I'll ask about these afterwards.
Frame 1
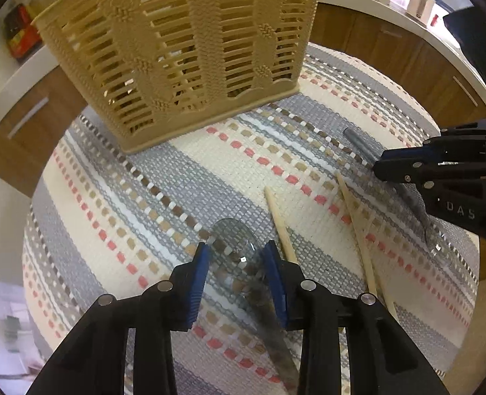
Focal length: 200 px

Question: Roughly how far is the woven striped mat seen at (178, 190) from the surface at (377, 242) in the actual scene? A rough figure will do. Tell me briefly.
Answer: Best guess: 157 mm.

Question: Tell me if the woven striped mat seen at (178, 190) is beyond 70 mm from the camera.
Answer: yes

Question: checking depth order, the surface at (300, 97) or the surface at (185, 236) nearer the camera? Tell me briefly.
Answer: The surface at (185, 236), by the look of it.

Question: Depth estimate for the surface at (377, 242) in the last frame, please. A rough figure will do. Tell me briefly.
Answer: 129 mm.

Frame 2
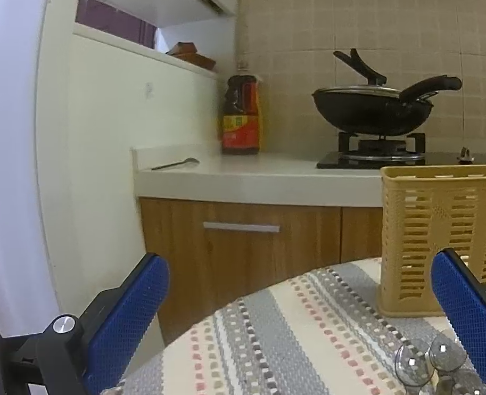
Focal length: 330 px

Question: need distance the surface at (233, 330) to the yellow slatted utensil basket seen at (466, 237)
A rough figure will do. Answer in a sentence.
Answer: I'd say 239 mm.

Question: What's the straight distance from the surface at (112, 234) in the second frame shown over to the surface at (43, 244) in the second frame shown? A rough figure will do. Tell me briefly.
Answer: Looks like 170 mm.

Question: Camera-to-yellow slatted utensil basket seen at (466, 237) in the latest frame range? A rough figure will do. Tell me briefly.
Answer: Close to 247 mm.

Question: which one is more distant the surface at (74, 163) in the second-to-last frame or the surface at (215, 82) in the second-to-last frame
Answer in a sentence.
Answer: The surface at (74, 163) in the second-to-last frame is more distant.

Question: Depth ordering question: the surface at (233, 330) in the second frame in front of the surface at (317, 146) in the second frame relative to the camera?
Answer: yes

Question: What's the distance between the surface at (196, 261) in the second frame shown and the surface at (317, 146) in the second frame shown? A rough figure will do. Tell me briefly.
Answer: Around 634 mm.

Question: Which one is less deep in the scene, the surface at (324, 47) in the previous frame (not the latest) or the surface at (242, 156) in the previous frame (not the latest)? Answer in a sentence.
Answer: The surface at (242, 156) in the previous frame (not the latest) is closer.

